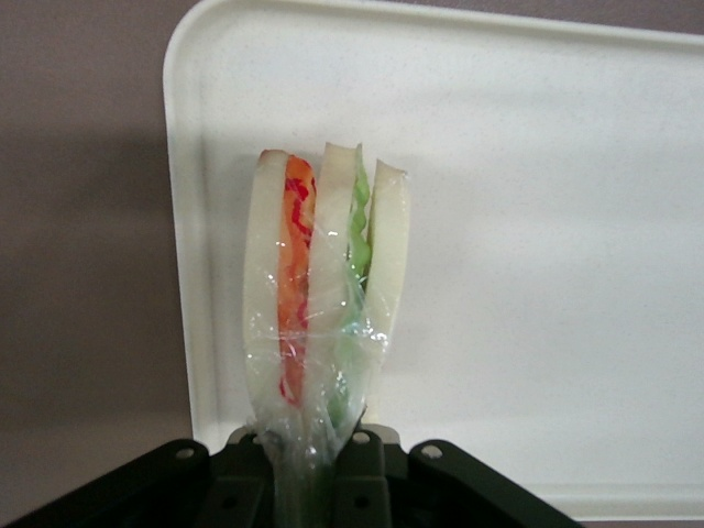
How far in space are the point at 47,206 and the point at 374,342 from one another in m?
0.157

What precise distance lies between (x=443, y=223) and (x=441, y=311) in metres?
0.046

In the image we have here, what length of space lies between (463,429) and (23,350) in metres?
0.233

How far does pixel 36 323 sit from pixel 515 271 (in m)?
0.231

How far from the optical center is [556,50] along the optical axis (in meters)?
0.170

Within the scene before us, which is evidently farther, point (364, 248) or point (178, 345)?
point (178, 345)

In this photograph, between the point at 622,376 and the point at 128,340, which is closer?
the point at 128,340

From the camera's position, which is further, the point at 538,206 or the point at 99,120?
the point at 538,206

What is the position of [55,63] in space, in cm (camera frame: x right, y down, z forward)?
(-11.4, -7.9, 16.1)

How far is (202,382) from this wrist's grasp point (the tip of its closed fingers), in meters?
0.085

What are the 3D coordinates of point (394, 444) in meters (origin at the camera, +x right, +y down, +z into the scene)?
(0.011, 0.050, 0.121)

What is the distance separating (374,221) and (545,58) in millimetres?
106

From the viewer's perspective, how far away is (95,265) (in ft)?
0.634

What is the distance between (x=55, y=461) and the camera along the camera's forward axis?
234 mm

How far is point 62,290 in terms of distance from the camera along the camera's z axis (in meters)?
0.197

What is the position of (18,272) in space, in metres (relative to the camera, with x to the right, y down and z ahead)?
(-0.152, 0.001, 0.192)

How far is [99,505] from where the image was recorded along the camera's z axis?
9.0cm

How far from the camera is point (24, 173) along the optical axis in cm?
17.6

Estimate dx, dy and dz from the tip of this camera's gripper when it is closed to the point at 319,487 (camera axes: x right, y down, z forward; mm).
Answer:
(3, 1, -59)

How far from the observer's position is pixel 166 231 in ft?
0.621

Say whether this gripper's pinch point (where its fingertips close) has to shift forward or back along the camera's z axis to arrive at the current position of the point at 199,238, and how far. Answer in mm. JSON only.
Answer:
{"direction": "forward", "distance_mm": 25}

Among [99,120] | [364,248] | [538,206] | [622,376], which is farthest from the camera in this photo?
[622,376]

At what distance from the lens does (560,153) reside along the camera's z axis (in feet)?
0.611

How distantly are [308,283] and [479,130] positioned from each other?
108 millimetres

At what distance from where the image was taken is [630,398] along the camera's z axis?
0.801ft

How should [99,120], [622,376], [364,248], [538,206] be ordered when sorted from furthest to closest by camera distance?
[622,376] > [538,206] > [99,120] > [364,248]

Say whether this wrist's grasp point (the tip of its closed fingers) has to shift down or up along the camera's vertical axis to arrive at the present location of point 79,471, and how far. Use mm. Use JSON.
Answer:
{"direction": "down", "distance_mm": 61}
